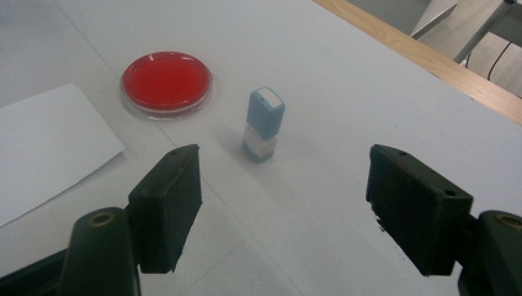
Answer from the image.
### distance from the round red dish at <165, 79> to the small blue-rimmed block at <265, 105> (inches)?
4.7 inches

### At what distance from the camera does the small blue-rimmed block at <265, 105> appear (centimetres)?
17.4 centimetres

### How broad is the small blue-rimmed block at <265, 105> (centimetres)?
2.4 centimetres

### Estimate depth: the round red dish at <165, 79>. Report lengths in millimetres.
243 millimetres

